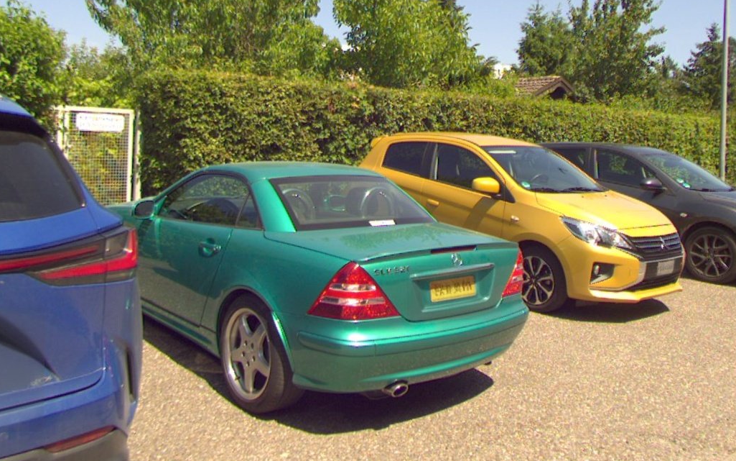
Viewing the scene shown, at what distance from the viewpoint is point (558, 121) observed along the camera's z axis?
1497 centimetres

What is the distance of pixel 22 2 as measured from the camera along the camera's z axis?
24.5 ft

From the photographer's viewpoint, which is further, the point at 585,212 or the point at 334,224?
the point at 585,212

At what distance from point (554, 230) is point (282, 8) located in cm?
612

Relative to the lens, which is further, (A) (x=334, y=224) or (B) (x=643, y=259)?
(B) (x=643, y=259)

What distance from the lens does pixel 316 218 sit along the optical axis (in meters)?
4.06

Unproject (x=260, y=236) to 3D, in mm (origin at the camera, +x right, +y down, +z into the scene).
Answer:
(-613, 34, 4032)

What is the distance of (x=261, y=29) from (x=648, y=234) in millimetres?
8291

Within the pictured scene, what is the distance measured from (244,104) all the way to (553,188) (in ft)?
15.5

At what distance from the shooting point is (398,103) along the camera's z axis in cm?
1181

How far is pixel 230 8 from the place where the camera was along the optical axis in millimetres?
10592

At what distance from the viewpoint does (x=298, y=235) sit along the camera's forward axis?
3936 mm

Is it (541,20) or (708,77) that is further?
(708,77)

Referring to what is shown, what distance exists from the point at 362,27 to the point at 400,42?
186cm

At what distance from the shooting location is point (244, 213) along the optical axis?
429 cm

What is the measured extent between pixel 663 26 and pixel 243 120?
17.8 metres

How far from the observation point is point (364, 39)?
43.3 ft

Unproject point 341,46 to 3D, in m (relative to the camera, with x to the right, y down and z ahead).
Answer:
(-0.52, -3.44, 13.61)

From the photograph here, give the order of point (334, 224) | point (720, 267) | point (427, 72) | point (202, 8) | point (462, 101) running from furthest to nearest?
point (427, 72)
point (462, 101)
point (202, 8)
point (720, 267)
point (334, 224)

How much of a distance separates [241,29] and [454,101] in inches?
160

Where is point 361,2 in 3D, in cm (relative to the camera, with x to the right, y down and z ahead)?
(-11, -402, 1278)

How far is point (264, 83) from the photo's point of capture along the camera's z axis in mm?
9967

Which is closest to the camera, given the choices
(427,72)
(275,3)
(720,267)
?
(720,267)
